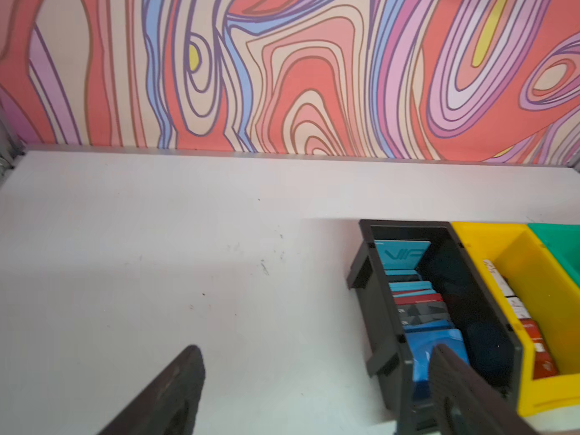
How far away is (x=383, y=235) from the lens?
1.047 ft

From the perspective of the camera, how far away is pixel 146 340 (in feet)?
0.933

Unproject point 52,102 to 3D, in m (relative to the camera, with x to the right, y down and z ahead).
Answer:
(-0.334, -0.155, 0.425)

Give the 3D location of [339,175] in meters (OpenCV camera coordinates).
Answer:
(0.092, -0.071, 0.491)

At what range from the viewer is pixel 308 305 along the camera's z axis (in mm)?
324

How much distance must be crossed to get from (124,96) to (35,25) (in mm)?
109

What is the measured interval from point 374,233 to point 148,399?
275 mm

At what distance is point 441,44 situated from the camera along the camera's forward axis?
0.443 m

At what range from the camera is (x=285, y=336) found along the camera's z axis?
299mm

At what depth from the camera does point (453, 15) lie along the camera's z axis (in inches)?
16.28

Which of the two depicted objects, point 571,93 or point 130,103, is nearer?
point 130,103

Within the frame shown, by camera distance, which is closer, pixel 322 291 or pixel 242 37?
pixel 322 291

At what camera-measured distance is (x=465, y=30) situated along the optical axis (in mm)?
432

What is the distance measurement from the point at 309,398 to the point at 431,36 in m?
0.516

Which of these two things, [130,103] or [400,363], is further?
[130,103]

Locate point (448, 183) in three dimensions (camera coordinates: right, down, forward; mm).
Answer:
(314, -63, 521)

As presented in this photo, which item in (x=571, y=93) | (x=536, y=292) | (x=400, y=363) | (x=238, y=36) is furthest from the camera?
(x=571, y=93)

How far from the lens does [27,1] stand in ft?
1.143

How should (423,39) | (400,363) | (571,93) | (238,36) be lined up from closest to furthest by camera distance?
(400,363) → (238,36) → (423,39) → (571,93)

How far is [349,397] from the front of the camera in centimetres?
26.9

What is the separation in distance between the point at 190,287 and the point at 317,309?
0.142 meters

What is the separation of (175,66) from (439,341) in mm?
475

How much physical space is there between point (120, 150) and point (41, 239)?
0.183 meters
